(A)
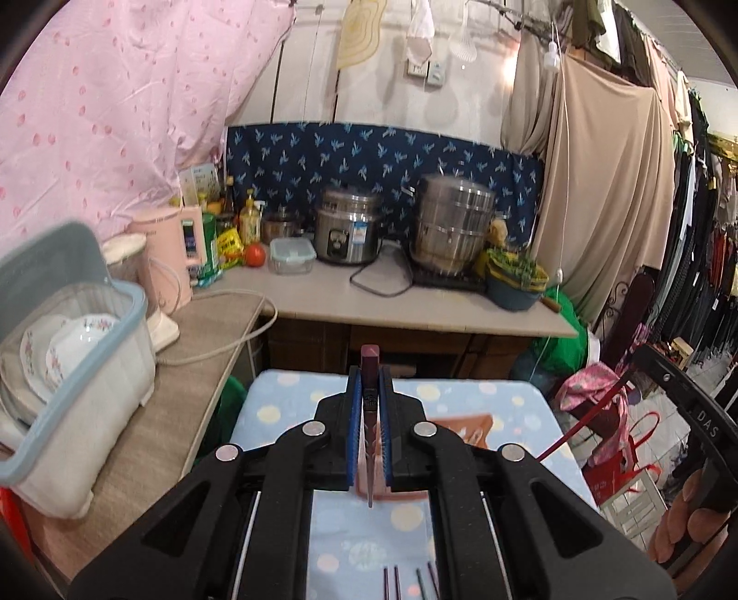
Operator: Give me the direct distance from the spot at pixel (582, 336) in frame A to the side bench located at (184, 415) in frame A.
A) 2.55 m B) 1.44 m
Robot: B
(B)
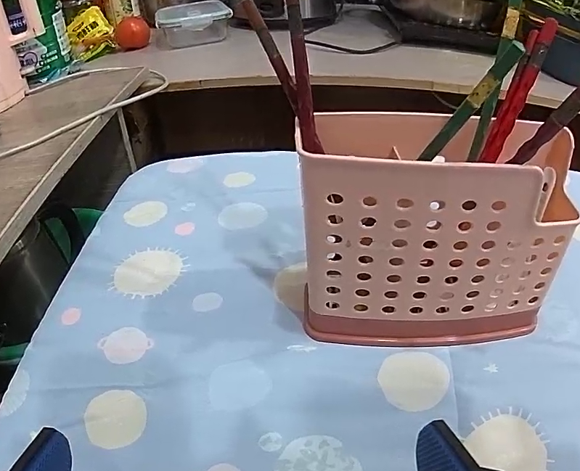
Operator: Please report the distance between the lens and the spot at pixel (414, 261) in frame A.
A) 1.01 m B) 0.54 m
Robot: A
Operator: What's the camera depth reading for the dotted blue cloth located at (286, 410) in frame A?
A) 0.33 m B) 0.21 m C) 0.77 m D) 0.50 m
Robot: D
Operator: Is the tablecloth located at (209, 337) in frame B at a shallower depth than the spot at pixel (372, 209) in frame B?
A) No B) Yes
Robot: A
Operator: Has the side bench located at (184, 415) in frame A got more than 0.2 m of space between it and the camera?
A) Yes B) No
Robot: A
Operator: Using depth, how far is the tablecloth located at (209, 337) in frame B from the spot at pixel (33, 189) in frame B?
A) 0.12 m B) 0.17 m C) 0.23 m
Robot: C
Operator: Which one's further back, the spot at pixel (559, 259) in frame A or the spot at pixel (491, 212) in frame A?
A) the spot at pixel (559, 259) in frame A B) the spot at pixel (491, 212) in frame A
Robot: A
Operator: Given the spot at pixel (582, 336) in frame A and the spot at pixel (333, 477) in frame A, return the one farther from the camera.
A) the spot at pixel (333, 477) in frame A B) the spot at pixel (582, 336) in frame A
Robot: B
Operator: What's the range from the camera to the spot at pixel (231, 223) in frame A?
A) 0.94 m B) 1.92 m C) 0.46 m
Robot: A
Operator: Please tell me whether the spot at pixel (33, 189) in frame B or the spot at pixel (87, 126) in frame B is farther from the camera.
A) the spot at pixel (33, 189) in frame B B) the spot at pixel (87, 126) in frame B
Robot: B
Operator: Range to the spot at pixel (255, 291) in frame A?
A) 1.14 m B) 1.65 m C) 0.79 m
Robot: C
